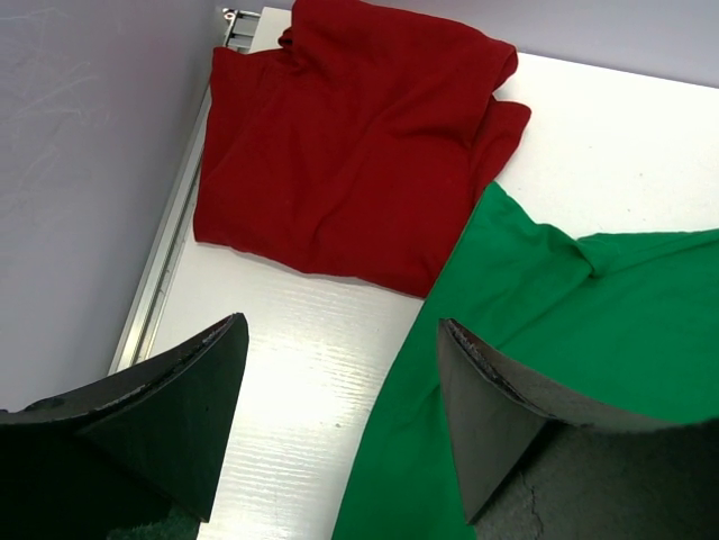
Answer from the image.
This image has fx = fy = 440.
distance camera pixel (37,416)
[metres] Pixel (37,416) sits about 0.064 metres away.
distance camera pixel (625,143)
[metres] Pixel (625,143) sits about 0.429 metres away.
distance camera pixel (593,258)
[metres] Pixel (593,258) sits about 0.349 metres away.
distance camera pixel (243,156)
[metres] Pixel (243,156) sits about 0.358 metres away.
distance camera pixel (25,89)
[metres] Pixel (25,89) sits about 0.236 metres away.
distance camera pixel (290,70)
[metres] Pixel (290,70) sits about 0.414 metres away.
